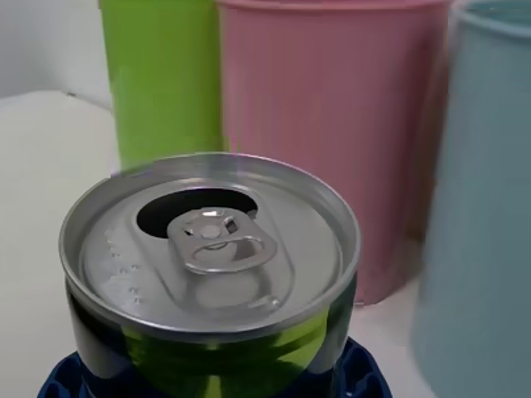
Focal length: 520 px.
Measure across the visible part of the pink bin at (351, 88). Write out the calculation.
Real span: about 13.7 cm
Opposite edges: (224, 116), (421, 148)
Apparent span = sqrt((421 - 224)^2 + (148 - 116)^2) = 200 px
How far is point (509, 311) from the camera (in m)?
0.255
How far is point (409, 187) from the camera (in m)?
0.363
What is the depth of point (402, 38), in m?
0.297
